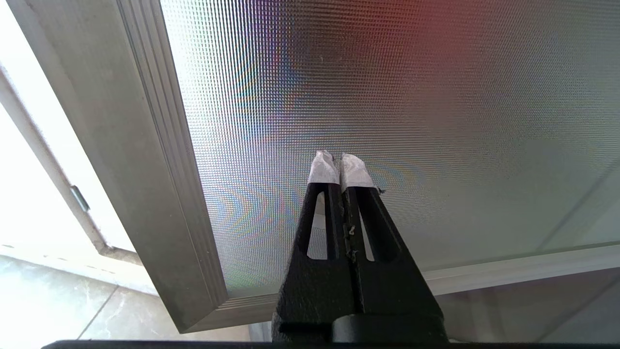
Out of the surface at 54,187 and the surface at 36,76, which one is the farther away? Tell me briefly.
Farther: the surface at 54,187

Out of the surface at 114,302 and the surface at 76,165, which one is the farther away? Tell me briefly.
Farther: the surface at 114,302

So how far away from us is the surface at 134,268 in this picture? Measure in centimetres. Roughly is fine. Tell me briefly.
Estimated at 108cm.

